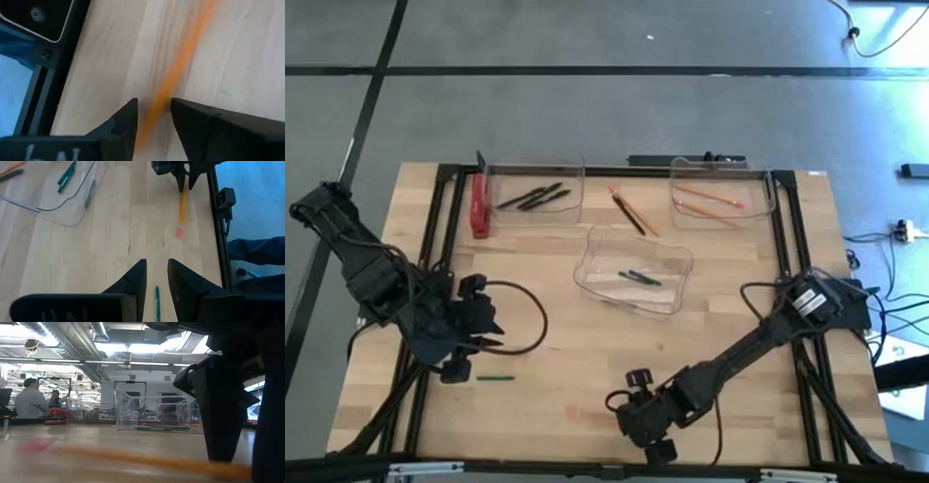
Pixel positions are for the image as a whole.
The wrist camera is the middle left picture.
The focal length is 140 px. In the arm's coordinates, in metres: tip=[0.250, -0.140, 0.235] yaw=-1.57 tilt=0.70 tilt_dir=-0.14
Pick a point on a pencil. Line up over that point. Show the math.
Pencil: at (182, 203)
Spot straight below the gripper: (136, 286)
Offset right in the image: about 0.128 m
Offset up in the image: about 0.224 m
Image right, in the arm's axes = (cos(yaw), sin(yaw)) = (cos(-1.57), sin(-1.57)) = (0.001, -1.000)
Image up, in the arm's axes = (-sin(yaw), cos(yaw)) = (1.000, 0.001)
Move = offset right * image right + offset up * image up = 0.128 * (0.001, -1.000) + 0.224 * (1.000, 0.001) = (0.224, -0.128) m
Goal = tip + move = (0.250, -0.140) + (0.224, -0.128) = (0.474, -0.268) m
Distance to move = sqrt(0.224^2 + (-0.128)^2) = 0.258 m
Lined up to begin with (within 0.02 m)? 0.258 >= 0.02, so no
